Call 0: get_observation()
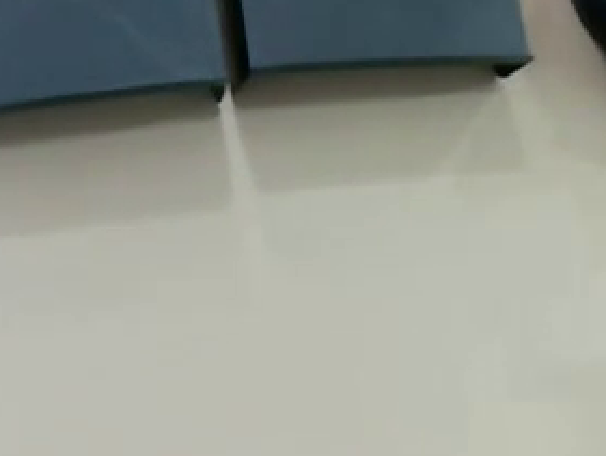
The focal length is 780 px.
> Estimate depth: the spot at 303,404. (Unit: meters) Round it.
0.50
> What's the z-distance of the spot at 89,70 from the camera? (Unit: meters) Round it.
0.49
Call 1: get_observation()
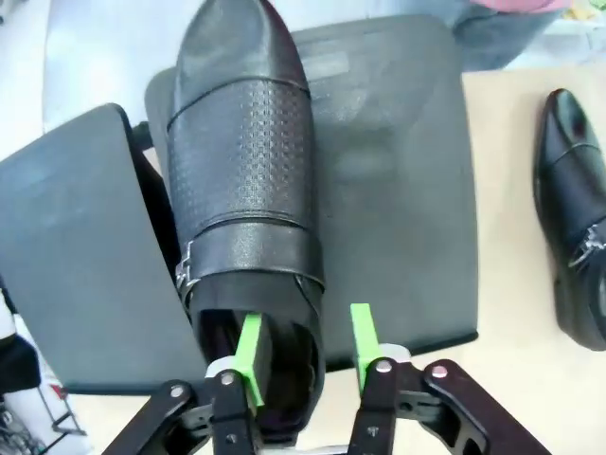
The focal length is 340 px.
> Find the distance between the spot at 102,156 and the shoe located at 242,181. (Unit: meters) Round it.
0.13
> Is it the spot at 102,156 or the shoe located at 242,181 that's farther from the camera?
spot at 102,156
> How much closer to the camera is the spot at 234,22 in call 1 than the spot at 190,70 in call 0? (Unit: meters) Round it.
0.34
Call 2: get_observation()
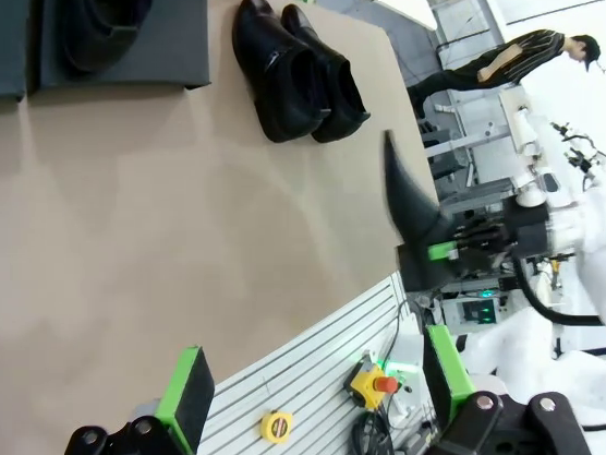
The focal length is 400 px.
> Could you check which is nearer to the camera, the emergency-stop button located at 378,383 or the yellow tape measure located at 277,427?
yellow tape measure
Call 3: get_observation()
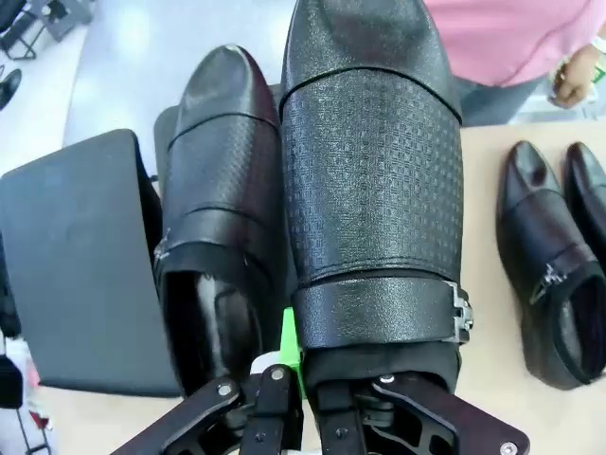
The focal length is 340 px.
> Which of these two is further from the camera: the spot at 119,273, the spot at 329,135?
spot at 119,273
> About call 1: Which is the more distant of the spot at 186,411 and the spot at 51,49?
spot at 51,49
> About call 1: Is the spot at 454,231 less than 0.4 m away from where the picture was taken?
Yes
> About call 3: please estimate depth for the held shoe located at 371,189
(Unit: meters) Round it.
0.11
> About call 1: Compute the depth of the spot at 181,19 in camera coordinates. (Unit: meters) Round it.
1.18
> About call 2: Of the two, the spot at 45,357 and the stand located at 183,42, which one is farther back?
stand located at 183,42
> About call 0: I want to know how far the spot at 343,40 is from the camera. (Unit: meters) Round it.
0.54
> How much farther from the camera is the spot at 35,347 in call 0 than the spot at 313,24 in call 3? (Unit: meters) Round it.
0.37
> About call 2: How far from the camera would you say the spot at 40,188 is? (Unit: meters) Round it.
0.35
